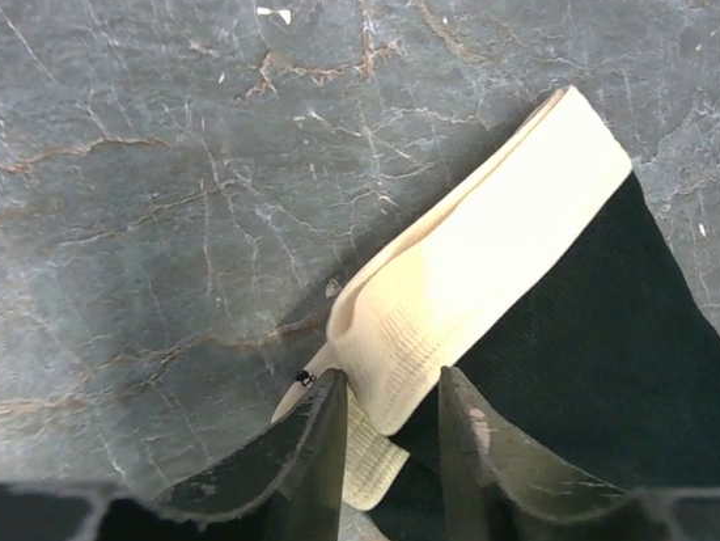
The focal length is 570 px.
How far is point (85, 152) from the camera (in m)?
0.13
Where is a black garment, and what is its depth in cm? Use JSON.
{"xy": [604, 367], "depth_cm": 19.9}
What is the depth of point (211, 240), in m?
0.14
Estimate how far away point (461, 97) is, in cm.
17.8
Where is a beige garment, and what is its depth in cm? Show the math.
Pixel: (441, 282)
Edge pixels: (391, 243), (494, 321)
Size in pixels = √((494 - 391)² + (321 - 243)²) = 129 px
True size ≈ 3.7 cm
Distance = focal length × true size / size in pixels = 570 × 3.7 / 129 = 16.3 cm
